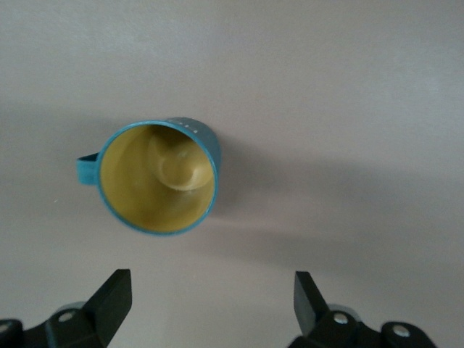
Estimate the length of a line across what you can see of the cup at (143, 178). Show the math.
True size: about 8.5 cm
Edges: (93, 184), (218, 171)
Apparent size = sqrt((218 - 93)^2 + (184 - 171)^2) = 126 px
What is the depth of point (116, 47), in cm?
25.7
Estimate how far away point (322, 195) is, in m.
0.289
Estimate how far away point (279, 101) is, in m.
0.266
